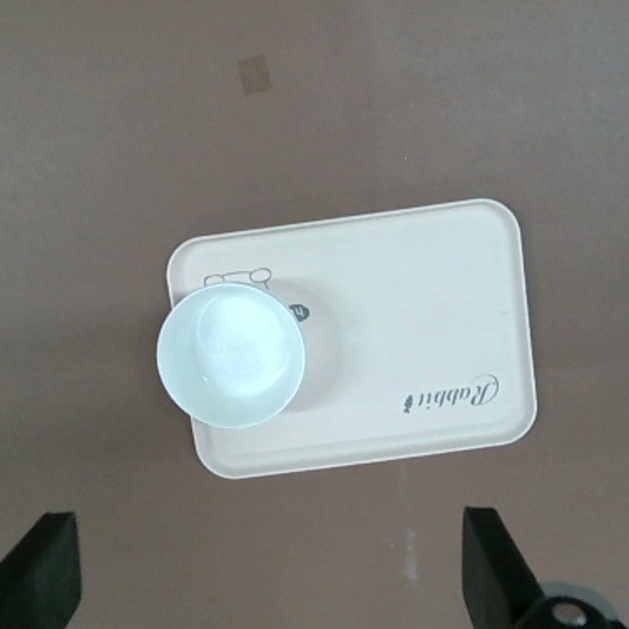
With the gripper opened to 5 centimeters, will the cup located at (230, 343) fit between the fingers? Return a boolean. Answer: False
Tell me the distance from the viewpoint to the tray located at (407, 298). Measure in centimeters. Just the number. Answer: 57.0
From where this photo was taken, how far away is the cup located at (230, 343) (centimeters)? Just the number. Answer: 56.1
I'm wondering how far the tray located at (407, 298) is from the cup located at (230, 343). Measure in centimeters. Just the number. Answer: 15.9
